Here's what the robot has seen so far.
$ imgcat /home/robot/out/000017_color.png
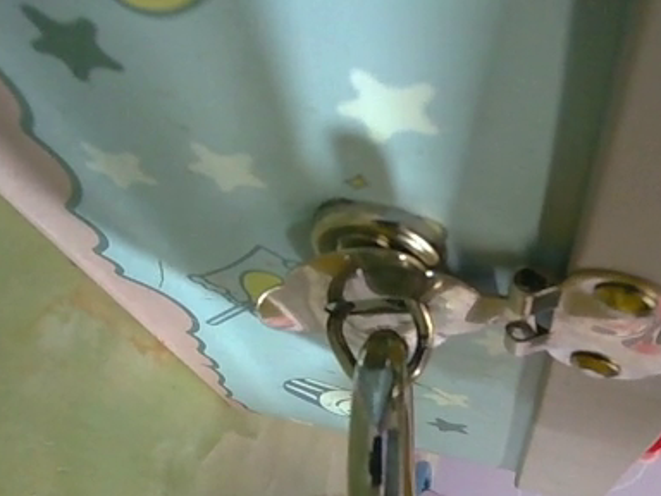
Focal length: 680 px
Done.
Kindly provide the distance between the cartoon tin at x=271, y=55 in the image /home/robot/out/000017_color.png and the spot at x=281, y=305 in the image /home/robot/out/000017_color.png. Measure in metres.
0.032 m.
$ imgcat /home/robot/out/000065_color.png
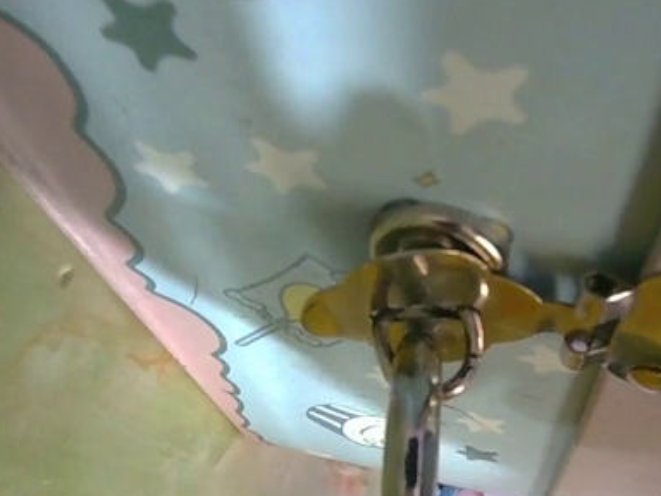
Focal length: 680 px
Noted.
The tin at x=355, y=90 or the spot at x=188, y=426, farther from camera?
The spot at x=188, y=426.
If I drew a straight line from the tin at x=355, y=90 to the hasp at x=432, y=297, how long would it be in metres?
0.022 m.
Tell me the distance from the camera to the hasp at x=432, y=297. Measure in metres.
0.064 m.
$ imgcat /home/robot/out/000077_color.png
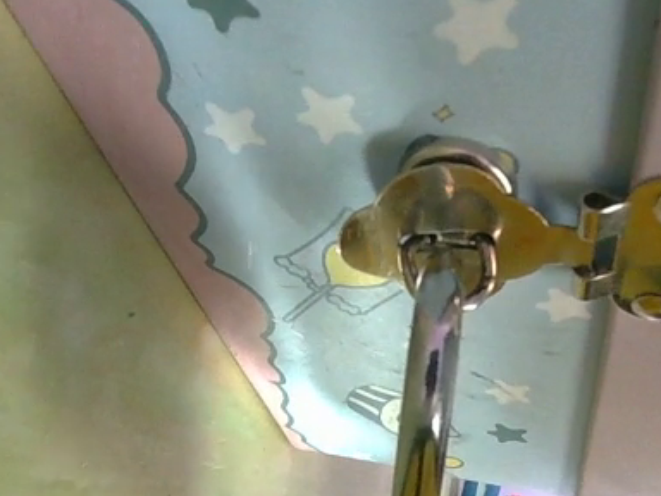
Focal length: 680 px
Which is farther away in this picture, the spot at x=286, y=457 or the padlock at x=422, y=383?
The spot at x=286, y=457.
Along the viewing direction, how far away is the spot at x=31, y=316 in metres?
0.076 m.
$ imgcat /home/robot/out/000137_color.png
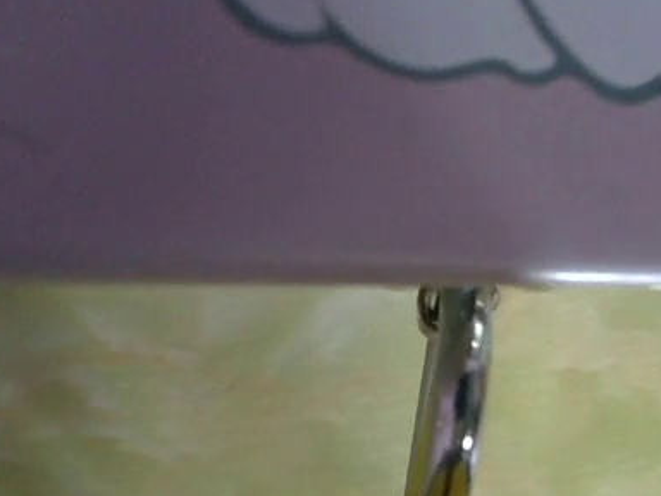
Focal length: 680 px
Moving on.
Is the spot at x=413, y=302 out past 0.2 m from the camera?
No.
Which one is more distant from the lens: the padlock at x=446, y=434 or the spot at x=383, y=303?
The spot at x=383, y=303.
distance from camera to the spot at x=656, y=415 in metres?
0.129 m.
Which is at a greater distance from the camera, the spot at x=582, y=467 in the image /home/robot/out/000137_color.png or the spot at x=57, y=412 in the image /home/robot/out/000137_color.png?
The spot at x=582, y=467 in the image /home/robot/out/000137_color.png.
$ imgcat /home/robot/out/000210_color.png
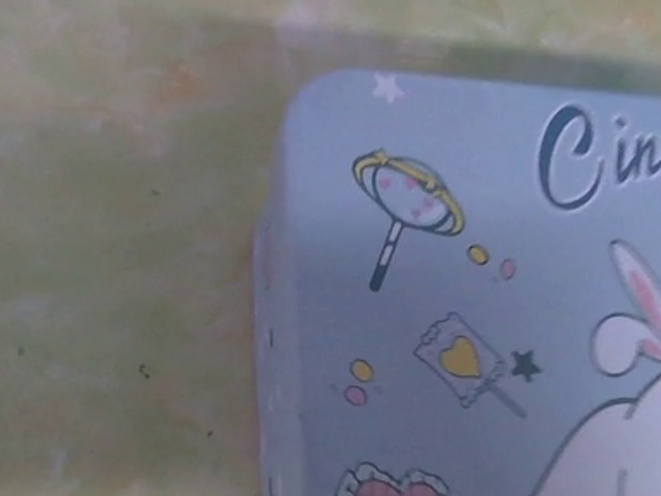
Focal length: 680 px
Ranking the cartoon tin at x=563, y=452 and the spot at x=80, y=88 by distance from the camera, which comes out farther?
The spot at x=80, y=88.
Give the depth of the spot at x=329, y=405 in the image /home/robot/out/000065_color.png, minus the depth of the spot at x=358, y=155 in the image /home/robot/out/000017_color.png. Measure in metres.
0.050 m.
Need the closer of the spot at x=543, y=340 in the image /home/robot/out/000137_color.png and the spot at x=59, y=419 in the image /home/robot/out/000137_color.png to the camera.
The spot at x=59, y=419 in the image /home/robot/out/000137_color.png.
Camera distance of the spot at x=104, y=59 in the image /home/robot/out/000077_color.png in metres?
0.070 m.
